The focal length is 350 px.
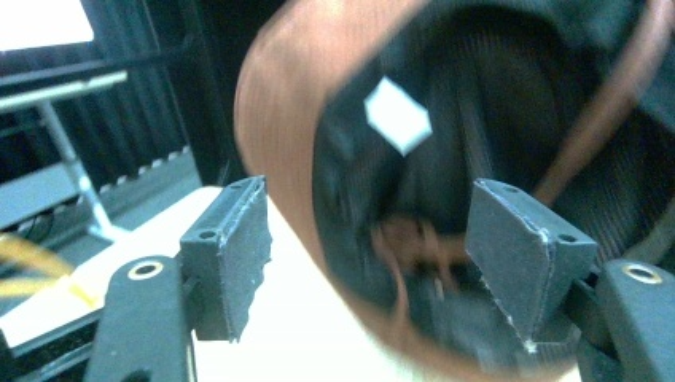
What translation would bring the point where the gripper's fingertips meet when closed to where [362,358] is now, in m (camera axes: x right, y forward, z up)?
(0.013, 0.205, -0.148)

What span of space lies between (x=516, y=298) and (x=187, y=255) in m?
0.075

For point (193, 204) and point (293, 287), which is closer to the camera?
point (293, 287)

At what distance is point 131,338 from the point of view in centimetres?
5.2

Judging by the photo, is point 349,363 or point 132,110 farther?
point 132,110

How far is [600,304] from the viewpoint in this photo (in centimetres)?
6.4

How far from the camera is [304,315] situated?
369mm

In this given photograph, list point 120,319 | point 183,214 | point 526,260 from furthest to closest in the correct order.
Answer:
1. point 183,214
2. point 526,260
3. point 120,319

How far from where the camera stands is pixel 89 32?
4.460ft

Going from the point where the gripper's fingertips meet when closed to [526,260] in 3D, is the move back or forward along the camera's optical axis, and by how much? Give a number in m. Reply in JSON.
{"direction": "back", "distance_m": 0.036}

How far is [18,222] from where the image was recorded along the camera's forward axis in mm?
1723

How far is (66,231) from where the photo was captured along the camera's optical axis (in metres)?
1.714

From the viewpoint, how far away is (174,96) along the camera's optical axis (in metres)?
1.372

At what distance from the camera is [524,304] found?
0.078m

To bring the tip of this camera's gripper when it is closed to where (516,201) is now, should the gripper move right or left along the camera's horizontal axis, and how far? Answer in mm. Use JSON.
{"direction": "right", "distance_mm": 36}

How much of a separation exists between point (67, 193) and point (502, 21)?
1.894m

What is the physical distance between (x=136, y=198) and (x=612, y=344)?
2.273 m

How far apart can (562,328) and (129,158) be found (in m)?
2.526

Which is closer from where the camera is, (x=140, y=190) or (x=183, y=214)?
(x=183, y=214)

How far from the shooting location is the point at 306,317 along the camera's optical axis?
367mm

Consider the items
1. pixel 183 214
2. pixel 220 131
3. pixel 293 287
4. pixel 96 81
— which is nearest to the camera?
pixel 293 287

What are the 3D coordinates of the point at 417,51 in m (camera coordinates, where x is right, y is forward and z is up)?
(0.042, 0.181, 0.073)

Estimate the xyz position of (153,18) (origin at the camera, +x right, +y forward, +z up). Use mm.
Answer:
(-659, 1226, 619)

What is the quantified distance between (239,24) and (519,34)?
131.2cm

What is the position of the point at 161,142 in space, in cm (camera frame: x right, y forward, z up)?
(-119.1, 232.8, 33.1)

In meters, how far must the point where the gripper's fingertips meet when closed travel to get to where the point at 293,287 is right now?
0.320
